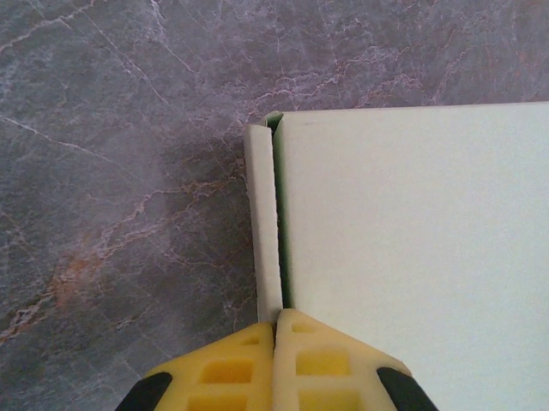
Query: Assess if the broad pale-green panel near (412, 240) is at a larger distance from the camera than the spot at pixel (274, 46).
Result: no
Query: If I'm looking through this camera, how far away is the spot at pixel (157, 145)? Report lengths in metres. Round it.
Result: It's roughly 0.11 metres from the lens.
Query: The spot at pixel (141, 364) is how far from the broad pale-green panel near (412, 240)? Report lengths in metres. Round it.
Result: Roughly 0.10 metres in a straight line.
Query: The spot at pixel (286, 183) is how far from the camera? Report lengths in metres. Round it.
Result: Depth: 0.10 metres.
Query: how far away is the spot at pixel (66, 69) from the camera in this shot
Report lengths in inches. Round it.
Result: It's 4 inches away.
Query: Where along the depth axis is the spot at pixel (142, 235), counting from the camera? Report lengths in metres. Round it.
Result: Roughly 0.10 metres from the viewpoint.
